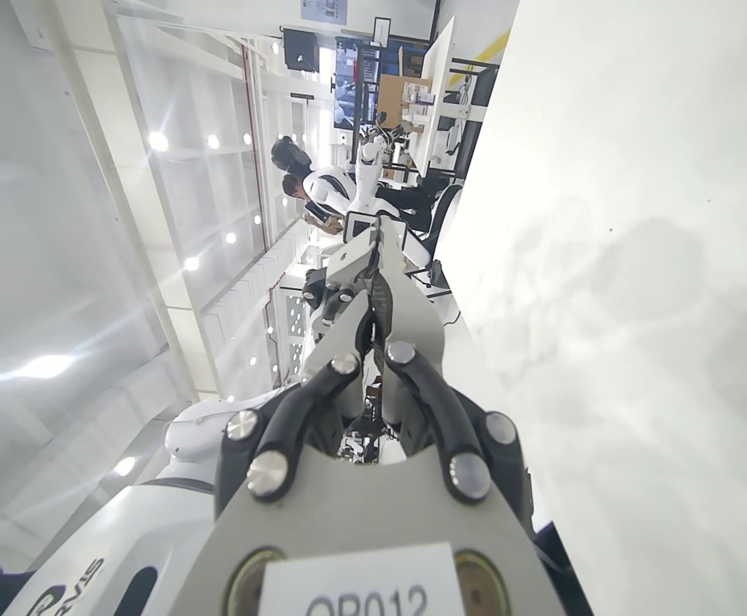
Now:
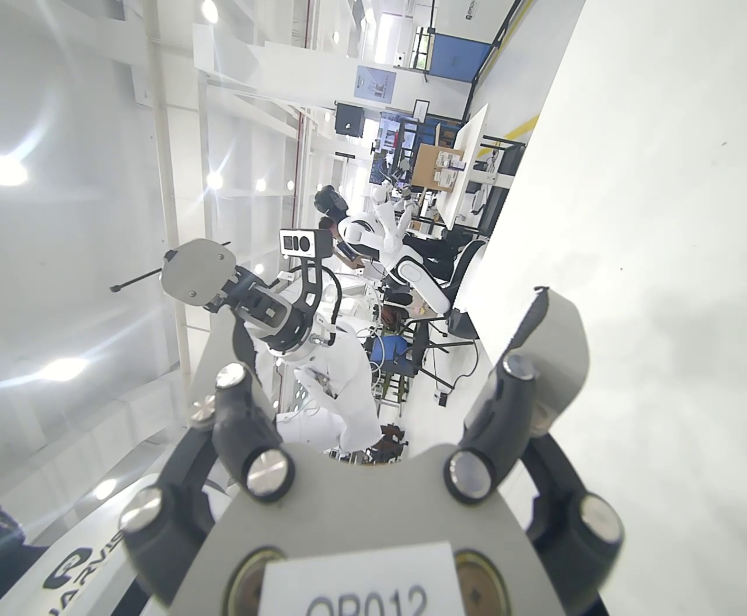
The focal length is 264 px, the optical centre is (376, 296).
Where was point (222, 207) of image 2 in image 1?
[173, 173]
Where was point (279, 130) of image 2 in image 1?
[221, 70]
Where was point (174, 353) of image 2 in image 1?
[160, 335]
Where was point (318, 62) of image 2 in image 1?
out of view
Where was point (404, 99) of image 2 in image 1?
[361, 18]
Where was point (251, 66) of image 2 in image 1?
out of view
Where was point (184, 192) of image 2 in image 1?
[124, 159]
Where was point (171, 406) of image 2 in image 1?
[171, 386]
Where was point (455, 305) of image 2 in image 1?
[435, 257]
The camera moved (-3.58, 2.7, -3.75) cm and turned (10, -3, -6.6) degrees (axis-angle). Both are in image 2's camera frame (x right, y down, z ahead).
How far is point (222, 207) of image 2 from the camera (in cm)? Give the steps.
Same point in image 1: (173, 173)
Lens distortion: small
With the camera's turn undone = (173, 173) rotated by (-10, 3, 6.6) degrees = (218, 209)
Shift in x = 218 - 222 = -4 px, too small to triangulate
Depth by eye ≈ 406.1 cm
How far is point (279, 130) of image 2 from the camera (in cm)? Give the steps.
Same point in image 1: (221, 70)
Lens distortion: small
With the camera's turn undone = (221, 70) rotated by (-10, 3, 6.6) degrees = (277, 132)
Shift in x = 277 - 279 = -2 px, too small to triangulate
Depth by eye ≈ 459.9 cm
